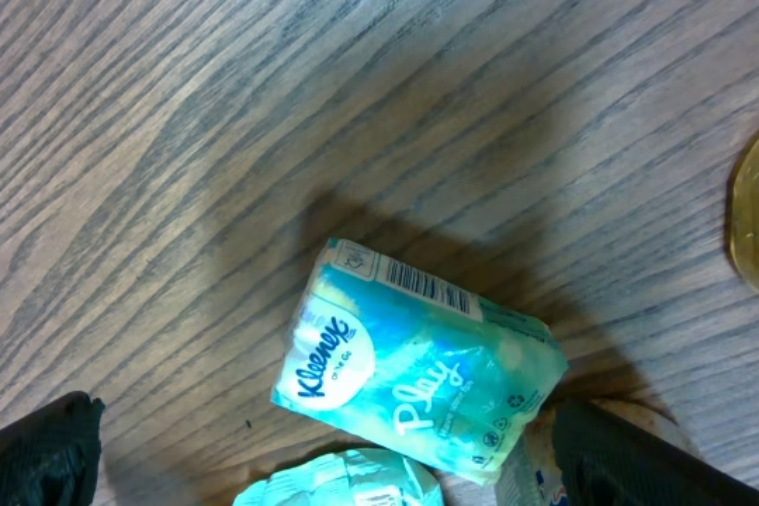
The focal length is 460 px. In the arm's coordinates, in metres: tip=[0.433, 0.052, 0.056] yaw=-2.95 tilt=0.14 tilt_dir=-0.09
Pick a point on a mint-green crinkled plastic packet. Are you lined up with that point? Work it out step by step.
Mint-green crinkled plastic packet: at (420, 367)
Going straight down, the gripper lands at: (354, 330)
Gap right in the image ≈ 0.018 m
Gap up in the image ≈ -0.010 m
Image right, in the arm's axes = (cos(yaw), sin(yaw)) = (cos(-2.95), sin(-2.95)) = (-0.982, -0.190)
Image up, in the arm's axes = (-sin(yaw), cos(yaw)) = (0.190, -0.982)
Move = gap right × image right + gap up × image up = 0.018 × (-0.982, -0.190) + (-0.010) × (0.190, -0.982) = (-0.020, 0.006) m
Goal = tip + move = (0.433, 0.052) + (-0.020, 0.006) = (0.413, 0.058) m
Distance to move = √((-0.020)² + 0.006²) = 0.021 m
Lined up (within 0.02 m)? 0.021 ≥ 0.02, so no
